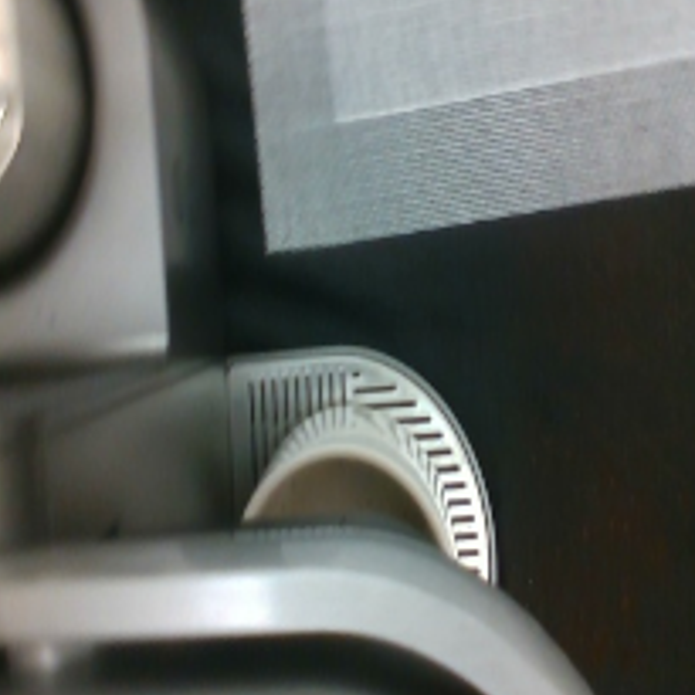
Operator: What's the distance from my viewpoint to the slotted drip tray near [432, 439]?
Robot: That's 40.5 cm.
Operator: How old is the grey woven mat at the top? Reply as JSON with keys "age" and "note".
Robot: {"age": null, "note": "can't tell the mat's age from a photo"}
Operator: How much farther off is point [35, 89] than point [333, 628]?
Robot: About 12.6 cm further away.
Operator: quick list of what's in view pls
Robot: Cup, slotted tray, silver-grey machine parts, woven mat, dark tabletop.
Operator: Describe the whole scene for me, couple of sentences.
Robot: A light-coloured cup sits on a slotted tray that sticks out from a grey machine, on a dark surface. A light grey woven mat lies at the top right, and a curved silver-grey part crosses the bottom of the frame. The image is a bit blurry.
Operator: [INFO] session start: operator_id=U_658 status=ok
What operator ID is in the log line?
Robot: The operator ID is U_658.
